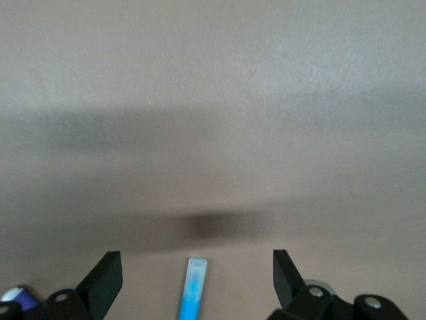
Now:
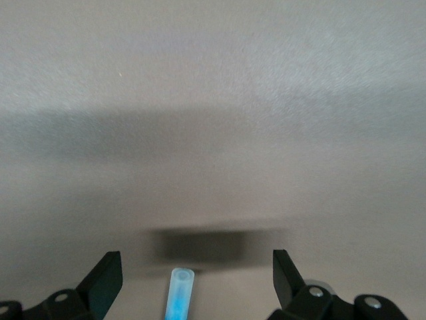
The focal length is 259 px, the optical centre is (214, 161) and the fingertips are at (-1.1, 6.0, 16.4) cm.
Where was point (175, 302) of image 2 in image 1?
[191, 284]
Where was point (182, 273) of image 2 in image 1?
[197, 261]
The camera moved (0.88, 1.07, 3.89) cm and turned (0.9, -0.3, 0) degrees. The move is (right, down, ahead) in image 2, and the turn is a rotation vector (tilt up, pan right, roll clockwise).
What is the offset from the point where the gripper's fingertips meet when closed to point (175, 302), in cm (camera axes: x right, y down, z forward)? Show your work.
Match in image 1: (191, 284)
Lens distortion: small
With the camera's turn undone = (191, 284) rotated by (-0.9, 0.3, 0) degrees = (192, 289)
Disparity in x = 192 - 175 = 17 px
Pixels from centre = 192 - 214 = -22 px
Depth = (focal length * move right - pixels from centre * move ahead) / disparity = (259 * 0.88 - (-22) * 3.89) / 17 = (227.92 - (-85.58)) / 17 = 313.5 / 17 = 18.4 cm
Right of the camera = (x - centre x) * depth / focal length = (175 - 214) * 18.4 / 259 = -2.8 cm
Down from the camera = (y - centre y) * depth / focal length = (302 - 161) * 18.4 / 259 = 10.0 cm
Offset = (right, down, depth) - fingertips = (-2.8, 10.0, 18.4) - (-1.1, 6.0, 16.4) = (-1.7, 4.0, 2.0) cm
Would closing now pinch that exact spot? no
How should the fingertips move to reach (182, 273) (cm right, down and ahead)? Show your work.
Match in image 1: (197, 261)
Lens distortion: small
With the camera's turn undone = (197, 261) rotated by (-0.9, 0.3, 0) degrees = (198, 266)
Disparity in x = 198 - 182 = 16 px
Pixels from centre = 198 - 214 = -16 px
Depth = (focal length * move right - pixels from centre * move ahead) / disparity = (259 * 0.88 - (-16) * 3.89) / 16 = (227.92 - (-62.24)) / 16 = 290.16 / 16 = 18.1 cm
Right of the camera = (x - centre x) * depth / focal length = (182 - 214) * 18.1 / 259 = -2.2 cm
Down from the camera = (y - centre y) * depth / focal length = (273 - 161) * 18.1 / 259 = 7.8 cm
Offset = (right, down, depth) - fingertips = (-2.2, 7.8, 18.1) - (-1.1, 6.0, 16.4) = (-1.1, 1.8, 1.7) cm
Would closing now pinch that exact spot? no
